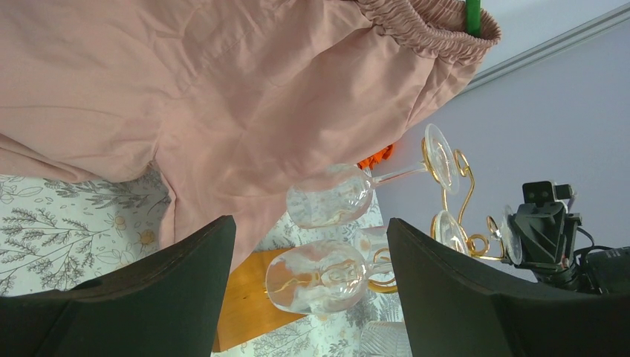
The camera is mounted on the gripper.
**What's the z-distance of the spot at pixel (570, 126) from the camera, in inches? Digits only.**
30.5

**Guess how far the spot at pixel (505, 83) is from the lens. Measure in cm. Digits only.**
86.6

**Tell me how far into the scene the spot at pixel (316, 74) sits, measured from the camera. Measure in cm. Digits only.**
33.2

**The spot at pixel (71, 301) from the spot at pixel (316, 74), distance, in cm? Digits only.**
31.3

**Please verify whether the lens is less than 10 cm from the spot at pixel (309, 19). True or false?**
false

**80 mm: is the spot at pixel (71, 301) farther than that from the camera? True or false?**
false

